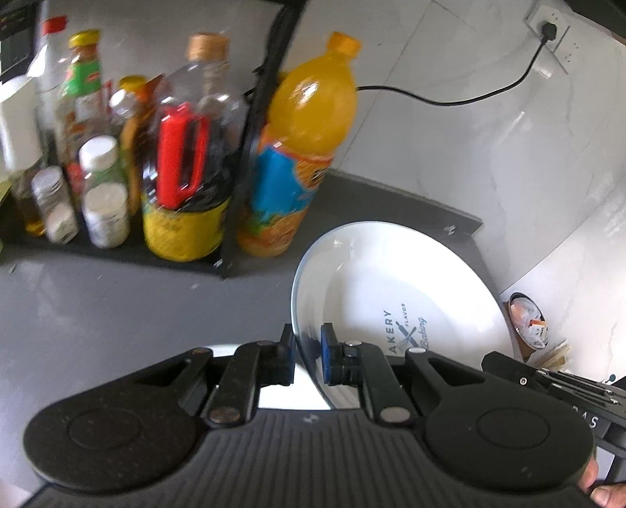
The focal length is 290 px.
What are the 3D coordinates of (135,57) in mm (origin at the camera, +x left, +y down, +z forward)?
(246, -283, 277)

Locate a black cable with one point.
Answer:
[471,100]

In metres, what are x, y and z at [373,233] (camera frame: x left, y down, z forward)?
(-0.048, -0.019, 0.217)

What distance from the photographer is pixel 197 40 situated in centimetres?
17.3

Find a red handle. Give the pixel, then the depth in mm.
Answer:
[184,164], 240 mm

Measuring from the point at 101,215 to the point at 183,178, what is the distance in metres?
0.121

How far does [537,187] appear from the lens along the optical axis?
0.582 m

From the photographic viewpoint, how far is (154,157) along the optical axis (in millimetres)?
242

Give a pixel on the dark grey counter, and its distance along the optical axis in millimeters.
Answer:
(98,309), 267 millimeters

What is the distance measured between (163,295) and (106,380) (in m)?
0.124

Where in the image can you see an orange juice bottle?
[301,156]

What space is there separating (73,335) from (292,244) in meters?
0.328

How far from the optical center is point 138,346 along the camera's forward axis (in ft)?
0.874

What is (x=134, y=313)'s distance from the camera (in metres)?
0.286

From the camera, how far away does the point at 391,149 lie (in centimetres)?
48.4

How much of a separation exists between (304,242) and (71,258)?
0.342 metres

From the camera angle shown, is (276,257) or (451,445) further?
(276,257)

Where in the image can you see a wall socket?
(566, 49)

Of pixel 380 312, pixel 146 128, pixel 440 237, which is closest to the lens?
pixel 380 312

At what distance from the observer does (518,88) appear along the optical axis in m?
0.367

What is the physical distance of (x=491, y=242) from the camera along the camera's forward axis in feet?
2.487

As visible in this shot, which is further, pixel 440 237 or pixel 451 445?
pixel 440 237
